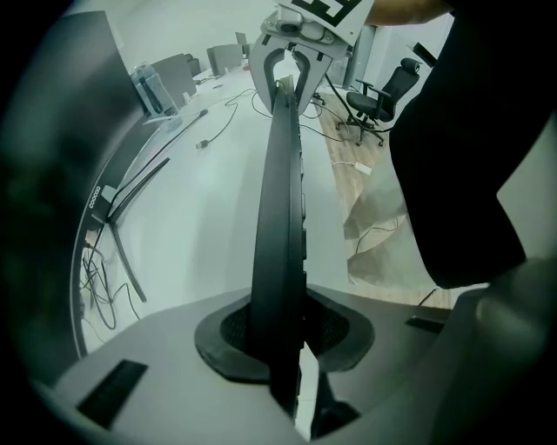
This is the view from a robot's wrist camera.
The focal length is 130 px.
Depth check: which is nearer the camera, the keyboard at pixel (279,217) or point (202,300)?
Looks like the keyboard at pixel (279,217).
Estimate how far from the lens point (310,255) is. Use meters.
The depth is 0.176 meters.
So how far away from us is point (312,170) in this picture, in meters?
Maybe 0.231 meters.
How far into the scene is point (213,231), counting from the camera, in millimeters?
I'd estimate 195 millimeters.
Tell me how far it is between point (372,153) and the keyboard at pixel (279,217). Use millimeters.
Looks like 1838 millimeters.
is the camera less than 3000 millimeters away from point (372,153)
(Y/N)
Y
